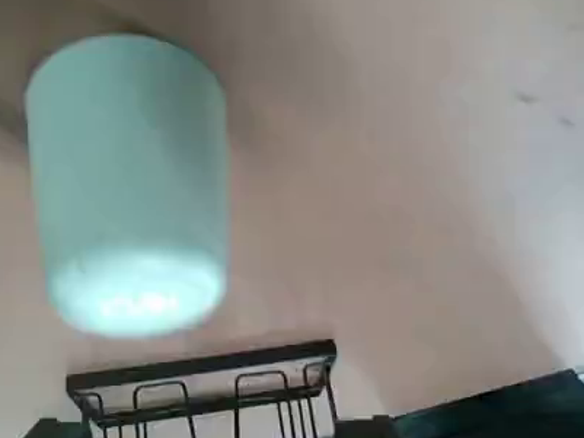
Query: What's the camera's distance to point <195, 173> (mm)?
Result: From the viewpoint of this photo, point <195, 173> is 178 mm away.
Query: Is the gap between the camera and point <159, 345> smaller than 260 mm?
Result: No
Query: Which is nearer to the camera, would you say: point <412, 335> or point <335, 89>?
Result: Of point <412, 335> and point <335, 89>, the lower depth value goes to point <335, 89>.
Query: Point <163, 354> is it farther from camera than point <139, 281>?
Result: Yes
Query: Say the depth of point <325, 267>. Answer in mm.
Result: Looking through the camera, point <325, 267> is about 359 mm away.
